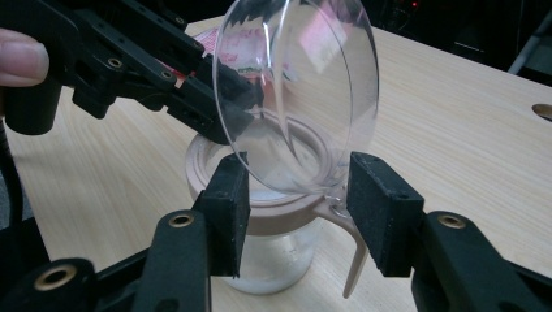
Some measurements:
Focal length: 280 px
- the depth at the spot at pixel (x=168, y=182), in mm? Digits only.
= 250
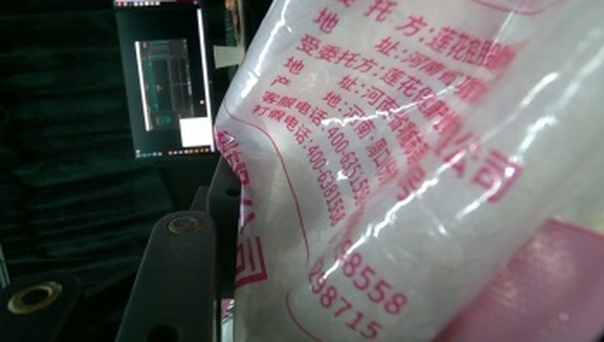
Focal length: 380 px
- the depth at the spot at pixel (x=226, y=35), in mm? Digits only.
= 1668
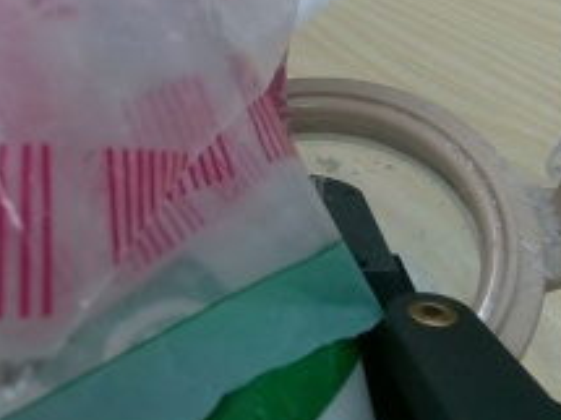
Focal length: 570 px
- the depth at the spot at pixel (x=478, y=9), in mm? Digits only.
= 285
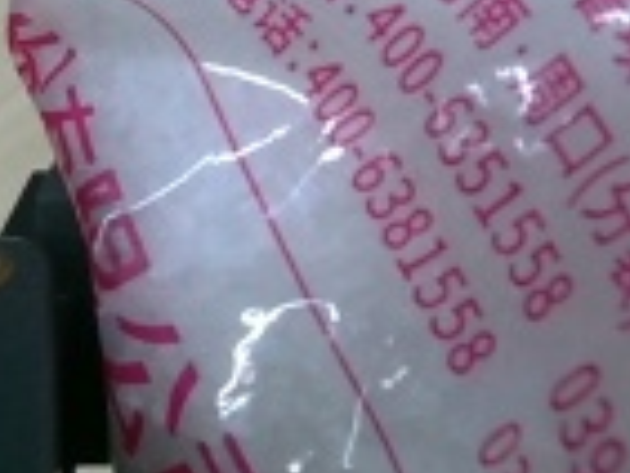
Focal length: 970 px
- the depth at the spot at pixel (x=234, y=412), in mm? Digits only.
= 77
